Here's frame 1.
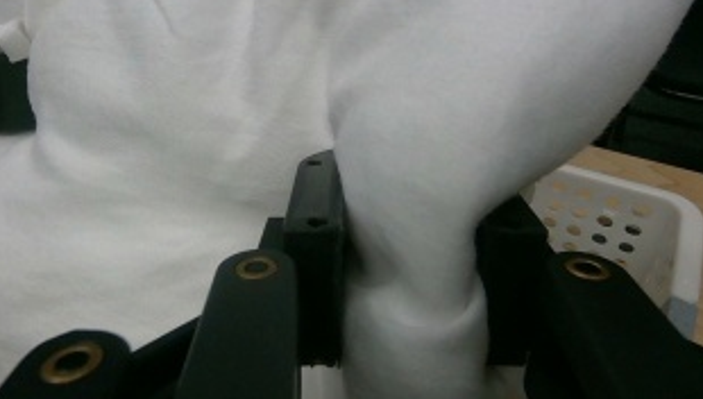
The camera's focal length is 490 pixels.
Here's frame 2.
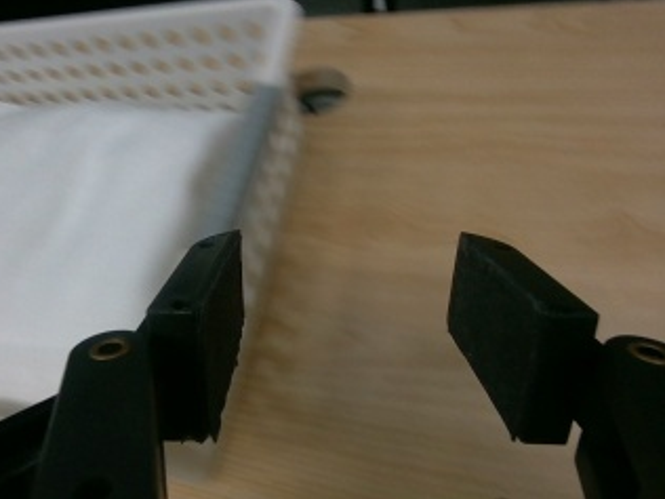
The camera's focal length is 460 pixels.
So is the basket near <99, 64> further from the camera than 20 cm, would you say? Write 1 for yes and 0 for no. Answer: 1
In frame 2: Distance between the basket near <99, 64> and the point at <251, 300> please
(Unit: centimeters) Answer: 17.4
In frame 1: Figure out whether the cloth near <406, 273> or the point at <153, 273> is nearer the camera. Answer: cloth near <406, 273>
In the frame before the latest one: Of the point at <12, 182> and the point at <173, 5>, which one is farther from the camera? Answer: point at <12, 182>
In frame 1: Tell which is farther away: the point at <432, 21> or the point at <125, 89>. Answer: point at <125, 89>
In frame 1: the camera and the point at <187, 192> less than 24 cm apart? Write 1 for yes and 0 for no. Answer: 1
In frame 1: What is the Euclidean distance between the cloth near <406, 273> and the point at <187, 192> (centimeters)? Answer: 6.8
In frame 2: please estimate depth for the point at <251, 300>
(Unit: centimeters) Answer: 20.8
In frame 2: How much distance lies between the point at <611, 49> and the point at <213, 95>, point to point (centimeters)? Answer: 23.6
